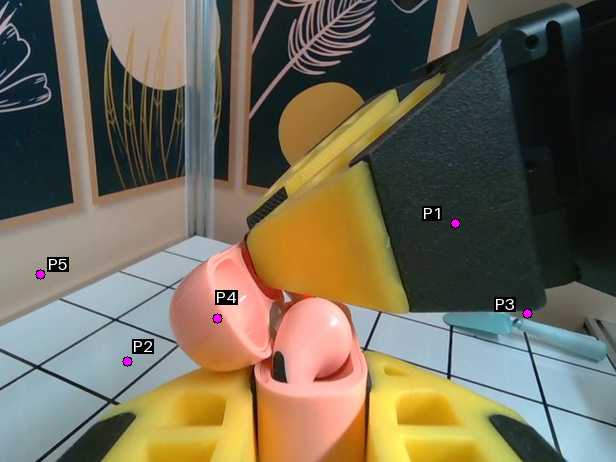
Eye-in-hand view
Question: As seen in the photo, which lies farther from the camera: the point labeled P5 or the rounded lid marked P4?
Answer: The point labeled P5.

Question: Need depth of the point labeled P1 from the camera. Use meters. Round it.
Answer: About 0.08 meters.

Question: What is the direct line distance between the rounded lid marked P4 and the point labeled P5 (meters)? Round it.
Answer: About 0.57 meters.

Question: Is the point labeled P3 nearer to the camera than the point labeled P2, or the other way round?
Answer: The point labeled P2.

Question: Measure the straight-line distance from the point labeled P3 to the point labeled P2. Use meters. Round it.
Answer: About 0.60 meters.

